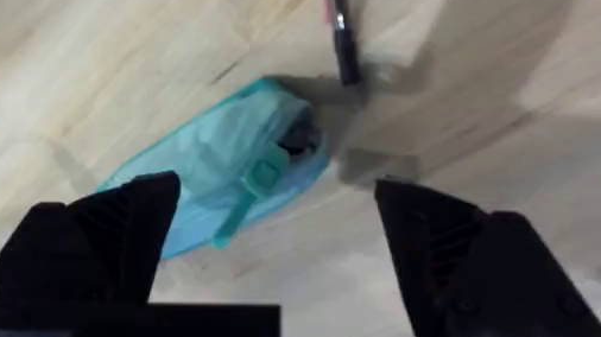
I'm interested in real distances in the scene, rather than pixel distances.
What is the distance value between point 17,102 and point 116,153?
11.8 cm

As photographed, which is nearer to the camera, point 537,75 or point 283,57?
point 537,75

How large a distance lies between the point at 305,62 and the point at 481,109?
111mm

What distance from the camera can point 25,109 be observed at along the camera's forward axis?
388 millimetres

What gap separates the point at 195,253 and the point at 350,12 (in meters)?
0.235

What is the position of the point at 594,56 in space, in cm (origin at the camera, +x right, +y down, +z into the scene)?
(15.2, -5.9, 23.3)

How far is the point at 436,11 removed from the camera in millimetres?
250

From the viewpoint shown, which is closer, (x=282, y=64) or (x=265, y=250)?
(x=282, y=64)

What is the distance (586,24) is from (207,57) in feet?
0.746

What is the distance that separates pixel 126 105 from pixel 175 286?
0.559ft

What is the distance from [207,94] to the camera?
0.317 metres

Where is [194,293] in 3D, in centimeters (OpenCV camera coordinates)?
(-9.6, 11.3, 39.1)

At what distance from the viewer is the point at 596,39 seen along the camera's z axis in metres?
0.230

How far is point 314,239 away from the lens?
32.8cm

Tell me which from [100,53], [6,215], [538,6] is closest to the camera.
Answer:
[538,6]

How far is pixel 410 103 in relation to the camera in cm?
27.2

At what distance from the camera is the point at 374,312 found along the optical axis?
33.1 centimetres

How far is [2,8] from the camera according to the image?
0.357m

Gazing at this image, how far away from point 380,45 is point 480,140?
0.082 metres

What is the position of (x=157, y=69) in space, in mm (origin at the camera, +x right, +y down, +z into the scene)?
(-110, -76, 325)

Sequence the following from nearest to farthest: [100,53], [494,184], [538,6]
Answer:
[538,6], [494,184], [100,53]

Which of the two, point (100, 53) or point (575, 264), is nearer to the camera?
point (575, 264)

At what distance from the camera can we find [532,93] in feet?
0.814
